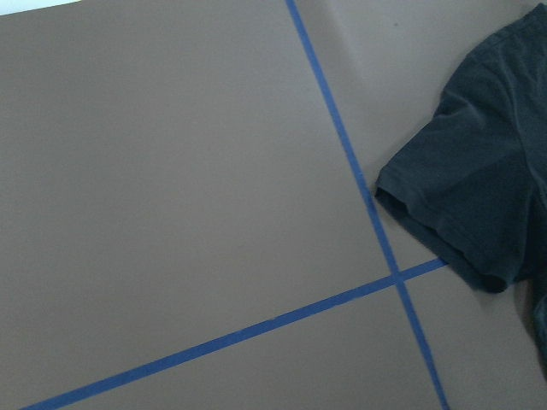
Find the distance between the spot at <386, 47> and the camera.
48.2 cm
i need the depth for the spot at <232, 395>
35.7 cm
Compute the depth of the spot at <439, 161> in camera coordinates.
43.9 cm
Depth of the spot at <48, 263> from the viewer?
36.7 cm
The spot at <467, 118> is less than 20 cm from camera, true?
Nope
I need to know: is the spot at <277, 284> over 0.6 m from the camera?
Nope
